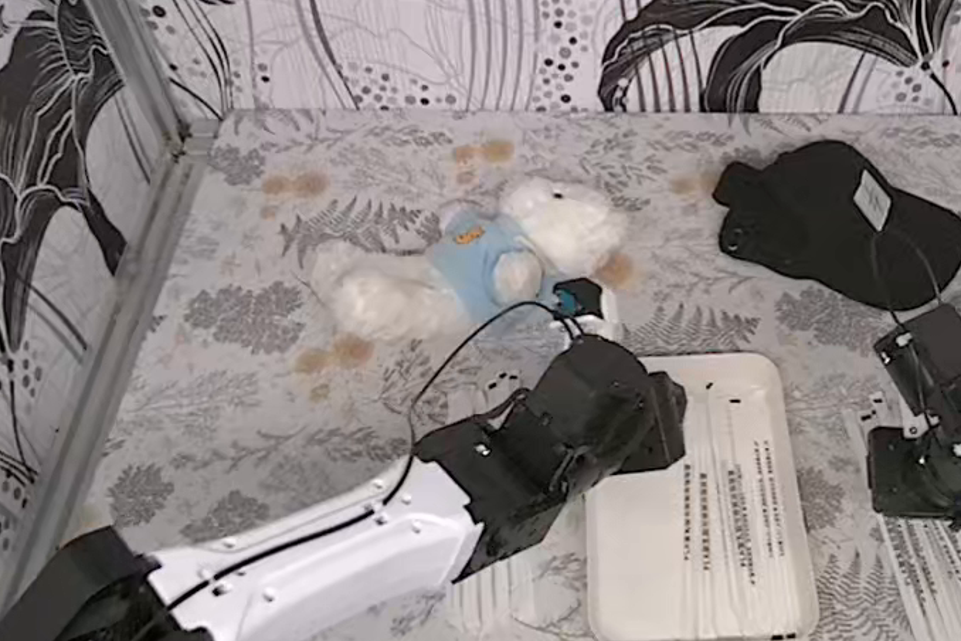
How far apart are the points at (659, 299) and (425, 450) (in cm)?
50.8
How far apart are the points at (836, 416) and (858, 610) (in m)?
0.18
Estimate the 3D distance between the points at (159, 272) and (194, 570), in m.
0.75
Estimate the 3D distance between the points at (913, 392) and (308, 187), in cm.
74.6
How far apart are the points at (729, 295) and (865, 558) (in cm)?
30.0
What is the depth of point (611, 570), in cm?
89.1
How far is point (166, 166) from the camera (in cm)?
126.7
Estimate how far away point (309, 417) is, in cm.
99.2
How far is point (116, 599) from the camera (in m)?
0.47
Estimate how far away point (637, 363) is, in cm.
67.1
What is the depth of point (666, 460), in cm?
75.0
